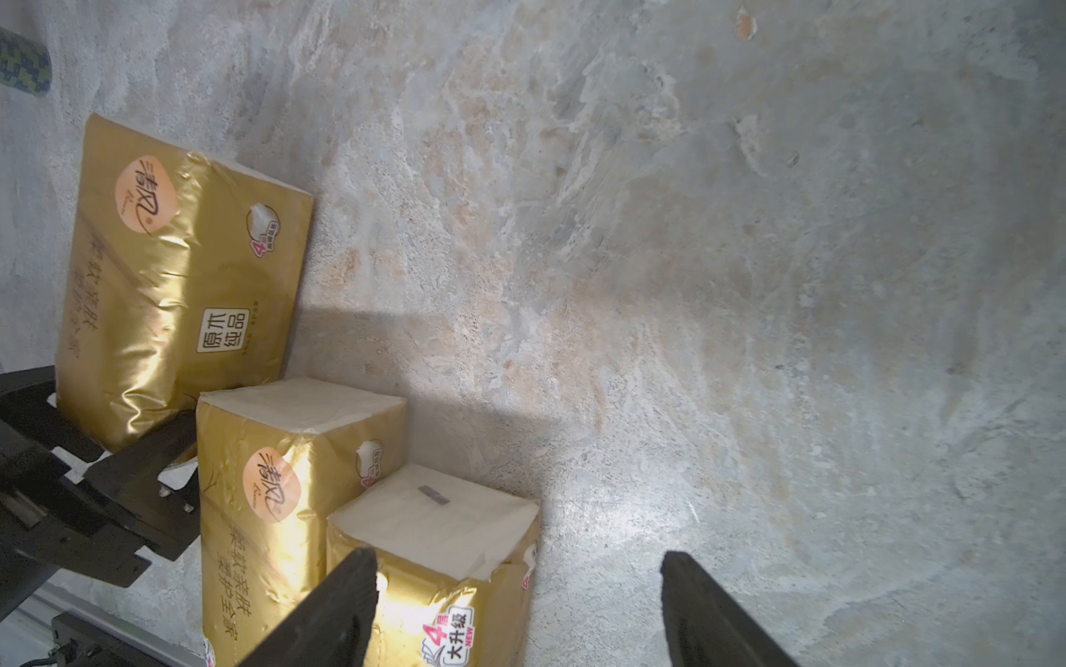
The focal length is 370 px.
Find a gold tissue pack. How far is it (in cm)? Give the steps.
Position in the image: (190, 230)
Edges: (150, 429), (201, 153)
Span in pixels = √((201 − 150)² + (429 − 153)²) = 281 px
Physical span ≈ 13.5 cm
Depth = focal length × physical span ÷ span in pixels = 370 × 13.5 ÷ 281 = 17.8 cm
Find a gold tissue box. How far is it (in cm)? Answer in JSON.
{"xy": [449, 533], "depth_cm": 16.8}
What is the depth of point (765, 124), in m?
0.152
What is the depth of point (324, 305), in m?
0.242
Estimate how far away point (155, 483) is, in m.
0.203
